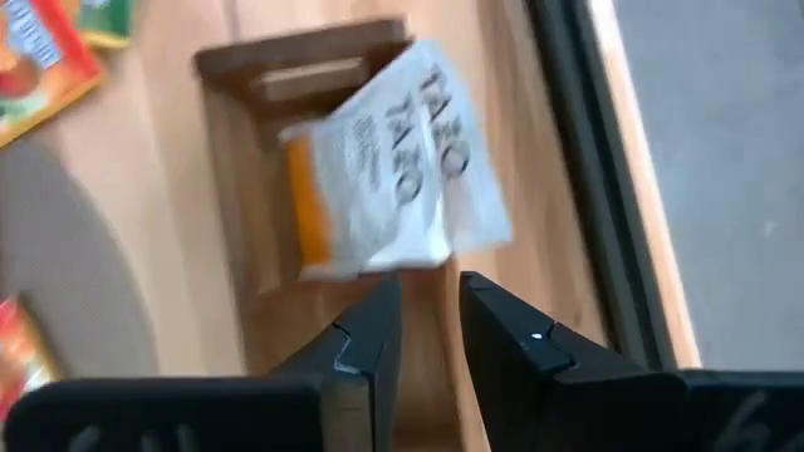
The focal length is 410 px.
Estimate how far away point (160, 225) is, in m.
0.19
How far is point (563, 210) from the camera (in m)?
0.19
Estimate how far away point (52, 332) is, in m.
0.19
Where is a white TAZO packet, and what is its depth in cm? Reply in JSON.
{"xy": [406, 187], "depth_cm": 13.4}
